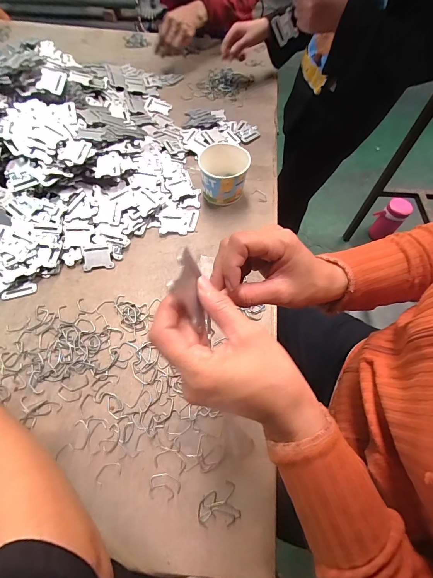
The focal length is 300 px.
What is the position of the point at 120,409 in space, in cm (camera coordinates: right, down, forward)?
(-12.7, 15.9, 39.8)

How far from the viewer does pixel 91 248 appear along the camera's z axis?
50.3cm

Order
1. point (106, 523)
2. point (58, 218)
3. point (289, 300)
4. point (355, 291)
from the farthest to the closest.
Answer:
point (58, 218) > point (106, 523) > point (355, 291) > point (289, 300)

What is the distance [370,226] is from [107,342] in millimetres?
1540

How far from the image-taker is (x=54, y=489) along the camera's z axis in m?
0.189

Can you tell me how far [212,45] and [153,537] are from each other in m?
1.183

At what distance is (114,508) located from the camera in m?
0.342

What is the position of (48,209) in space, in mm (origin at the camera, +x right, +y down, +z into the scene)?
(-283, -135, 509)

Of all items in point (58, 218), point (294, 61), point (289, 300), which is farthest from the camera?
point (294, 61)

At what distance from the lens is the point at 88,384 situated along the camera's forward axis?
1.353 feet

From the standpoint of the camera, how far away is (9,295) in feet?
1.561

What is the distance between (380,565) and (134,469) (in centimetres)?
27.4

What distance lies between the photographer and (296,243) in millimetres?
241

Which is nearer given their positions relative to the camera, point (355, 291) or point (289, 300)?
point (289, 300)

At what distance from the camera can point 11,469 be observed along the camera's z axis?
0.194m

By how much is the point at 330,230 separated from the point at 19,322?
151.9 centimetres

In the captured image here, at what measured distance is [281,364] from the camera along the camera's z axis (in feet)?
0.658

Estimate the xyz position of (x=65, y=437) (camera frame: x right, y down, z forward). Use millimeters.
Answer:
(-190, 188, 380)

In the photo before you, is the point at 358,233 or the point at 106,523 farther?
the point at 358,233

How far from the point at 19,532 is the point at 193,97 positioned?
85.9cm

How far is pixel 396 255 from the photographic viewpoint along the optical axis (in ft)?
1.008

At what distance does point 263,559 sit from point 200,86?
3.111 feet

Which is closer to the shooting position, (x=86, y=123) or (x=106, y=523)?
(x=106, y=523)
